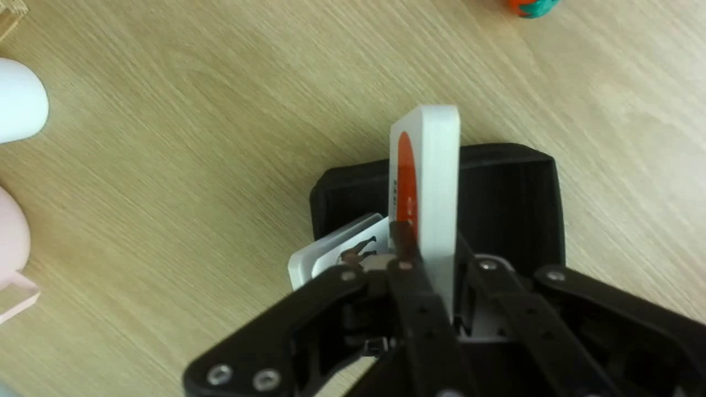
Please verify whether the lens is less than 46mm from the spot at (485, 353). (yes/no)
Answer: no
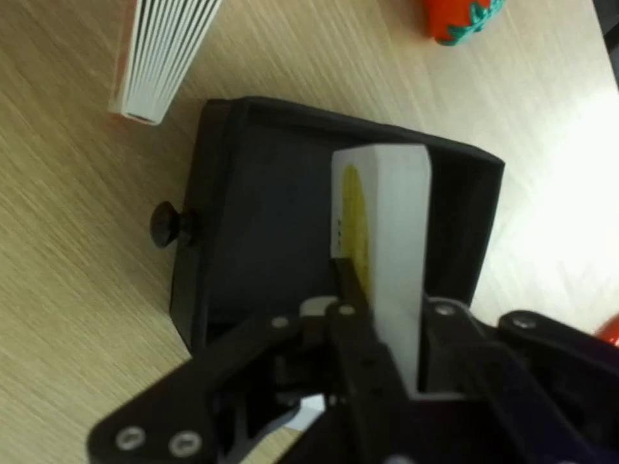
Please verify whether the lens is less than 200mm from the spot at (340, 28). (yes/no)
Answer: no
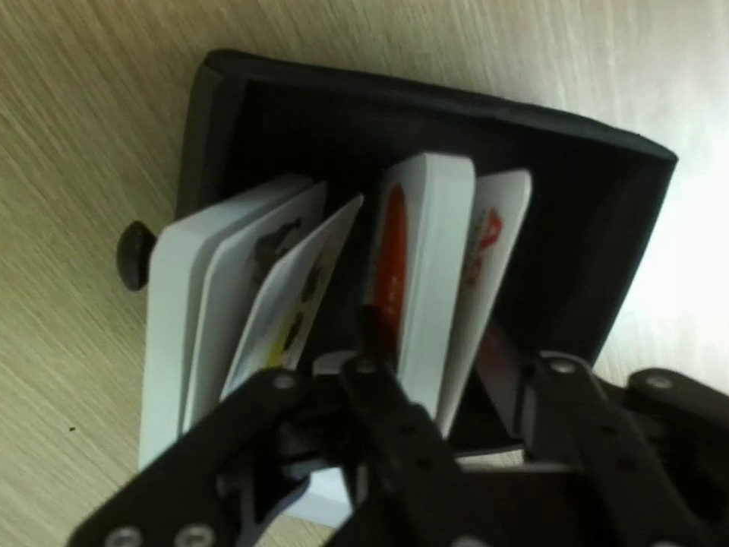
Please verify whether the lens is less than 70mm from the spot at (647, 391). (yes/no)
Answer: no
